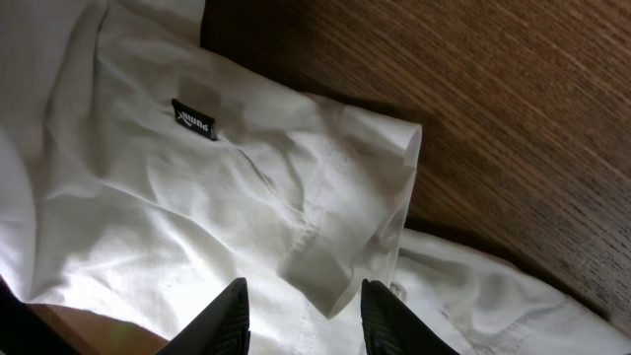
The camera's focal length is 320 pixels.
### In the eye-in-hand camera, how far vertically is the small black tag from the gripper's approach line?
Approximately 43 mm up.

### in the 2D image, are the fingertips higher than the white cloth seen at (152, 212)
No.

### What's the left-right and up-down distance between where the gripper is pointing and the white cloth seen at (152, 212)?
69 mm to the left and 0 mm up should do it.

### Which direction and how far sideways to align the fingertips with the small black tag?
Roughly 42 mm to the left for the small black tag.

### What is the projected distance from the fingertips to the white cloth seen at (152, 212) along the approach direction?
46 mm ahead.

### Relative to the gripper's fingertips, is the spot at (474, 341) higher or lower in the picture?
The spot at (474, 341) is lower in the picture.

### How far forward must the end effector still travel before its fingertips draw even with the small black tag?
Approx. 38 mm.

